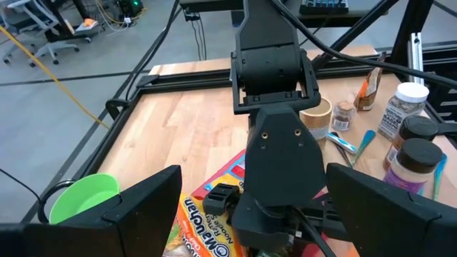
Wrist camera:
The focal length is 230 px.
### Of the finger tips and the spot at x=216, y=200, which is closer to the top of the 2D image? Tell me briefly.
The finger tips are closer to the top edge than the spot at x=216, y=200.

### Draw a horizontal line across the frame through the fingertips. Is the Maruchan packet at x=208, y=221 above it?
No.

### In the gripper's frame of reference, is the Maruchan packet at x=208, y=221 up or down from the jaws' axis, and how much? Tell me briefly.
Shift 160 mm down.

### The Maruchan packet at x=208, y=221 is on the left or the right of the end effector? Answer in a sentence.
For alignment with the Maruchan packet at x=208, y=221, the direction of travel is left.

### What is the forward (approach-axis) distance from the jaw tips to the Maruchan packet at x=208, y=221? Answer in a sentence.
Only counting the approach direction, the Maruchan packet at x=208, y=221 is forward of the fingertip plane by 147 mm.

